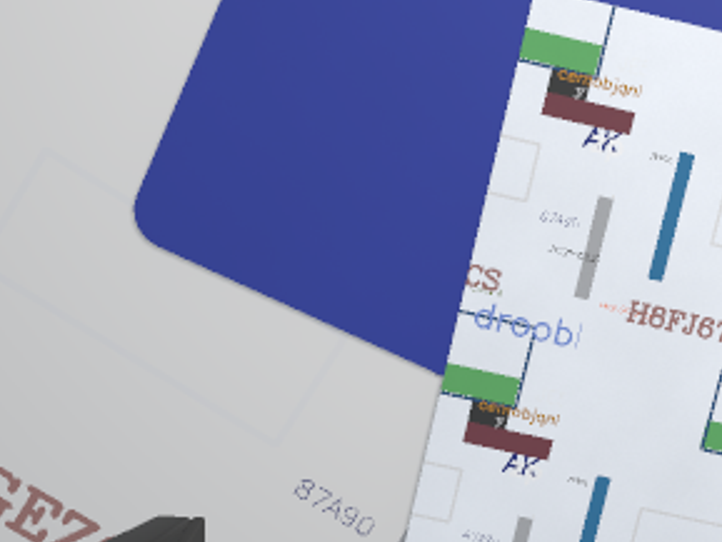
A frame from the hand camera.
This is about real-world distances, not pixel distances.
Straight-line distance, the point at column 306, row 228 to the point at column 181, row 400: 6.1 cm.
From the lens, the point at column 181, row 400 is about 26.4 cm away.
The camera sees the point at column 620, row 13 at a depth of 24.2 cm.
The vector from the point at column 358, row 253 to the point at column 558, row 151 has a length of 6.2 cm.
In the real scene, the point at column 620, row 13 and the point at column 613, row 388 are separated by 10.4 cm, point to point.
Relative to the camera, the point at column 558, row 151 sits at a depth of 24.8 cm.
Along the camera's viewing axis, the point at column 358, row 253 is 25.5 cm out.
